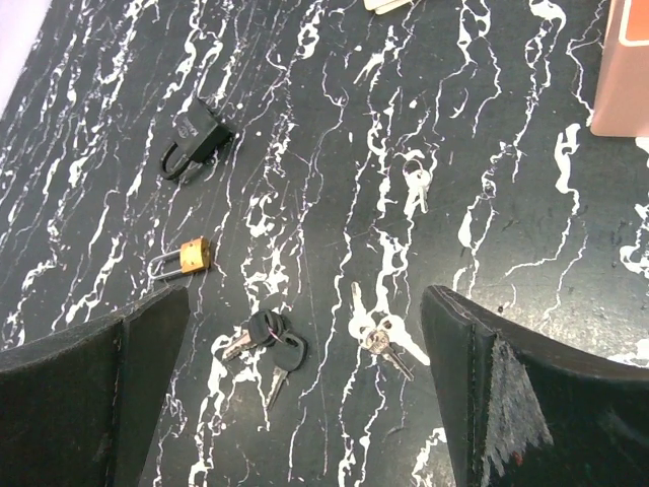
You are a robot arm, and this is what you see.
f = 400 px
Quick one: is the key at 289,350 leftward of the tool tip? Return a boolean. True
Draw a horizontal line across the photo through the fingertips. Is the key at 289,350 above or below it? Below.
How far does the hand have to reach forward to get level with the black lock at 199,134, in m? 0.262 meters.
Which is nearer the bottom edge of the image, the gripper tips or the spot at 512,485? The spot at 512,485.
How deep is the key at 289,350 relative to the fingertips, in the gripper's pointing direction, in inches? 2.3 inches.
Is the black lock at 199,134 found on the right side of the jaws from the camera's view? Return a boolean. False
